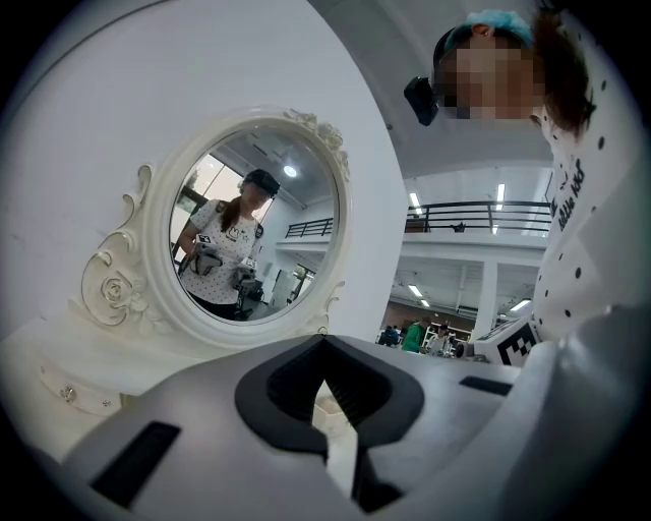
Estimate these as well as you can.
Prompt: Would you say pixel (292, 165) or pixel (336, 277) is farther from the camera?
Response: pixel (336, 277)

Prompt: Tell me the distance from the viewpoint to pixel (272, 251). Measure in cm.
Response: 39.5 centimetres

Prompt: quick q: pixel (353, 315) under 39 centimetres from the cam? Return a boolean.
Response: false

